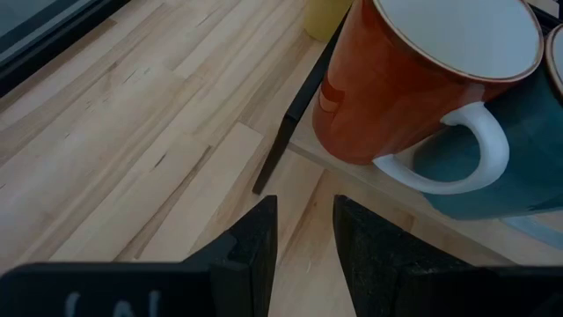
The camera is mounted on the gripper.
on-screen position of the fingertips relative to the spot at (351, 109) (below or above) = below
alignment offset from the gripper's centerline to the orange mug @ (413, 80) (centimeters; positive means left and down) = (-5, -5)
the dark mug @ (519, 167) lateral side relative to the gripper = right
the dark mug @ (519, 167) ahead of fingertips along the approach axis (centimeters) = 4
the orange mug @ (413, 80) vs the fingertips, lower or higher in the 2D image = higher
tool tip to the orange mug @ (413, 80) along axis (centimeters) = 3
